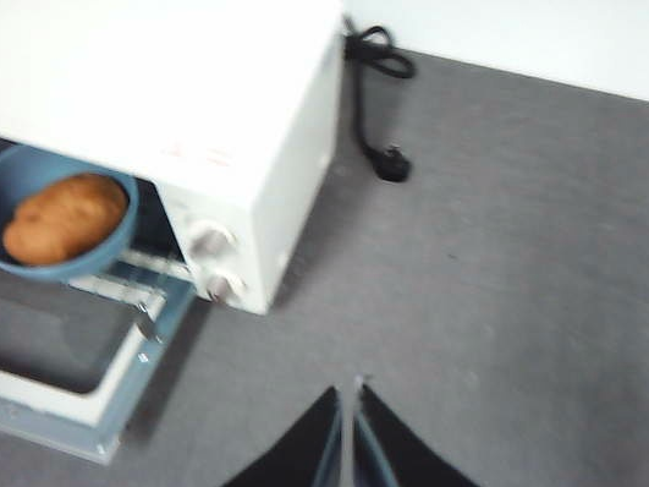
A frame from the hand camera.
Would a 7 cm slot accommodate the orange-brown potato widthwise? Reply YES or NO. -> YES
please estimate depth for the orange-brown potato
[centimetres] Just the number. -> 39.6
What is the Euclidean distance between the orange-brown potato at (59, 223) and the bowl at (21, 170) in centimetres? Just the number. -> 7.1
